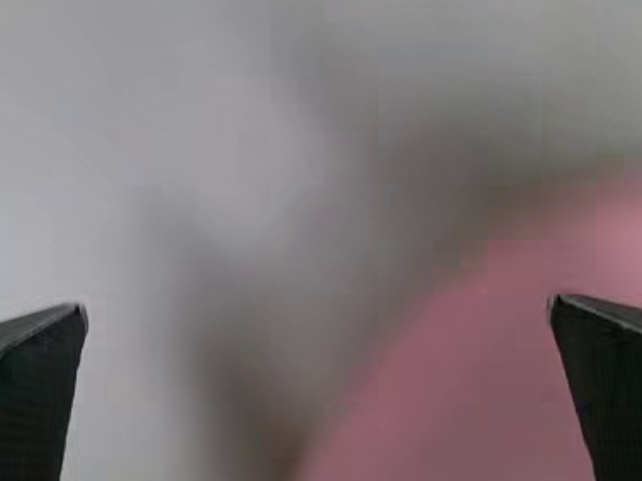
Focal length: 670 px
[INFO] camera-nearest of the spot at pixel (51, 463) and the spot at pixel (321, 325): The spot at pixel (51, 463).
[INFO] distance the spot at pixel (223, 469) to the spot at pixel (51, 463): 2.6 in.
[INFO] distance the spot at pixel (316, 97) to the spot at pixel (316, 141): 0.5 in.
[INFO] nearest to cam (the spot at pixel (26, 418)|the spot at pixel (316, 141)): The spot at pixel (26, 418).
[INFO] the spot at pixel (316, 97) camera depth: 6.7 in.
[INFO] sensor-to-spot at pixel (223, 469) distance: 5.5 in.
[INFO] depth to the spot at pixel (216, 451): 5.6 in.
